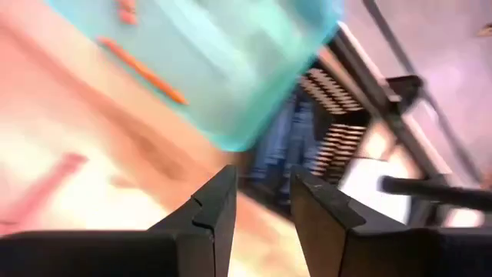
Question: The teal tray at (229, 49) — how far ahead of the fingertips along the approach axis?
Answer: Still 19.1 cm.

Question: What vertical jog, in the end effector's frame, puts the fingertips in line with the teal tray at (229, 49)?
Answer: It's 4.9 cm up.

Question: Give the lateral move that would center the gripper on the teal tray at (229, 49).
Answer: Probably 2.6 cm left.

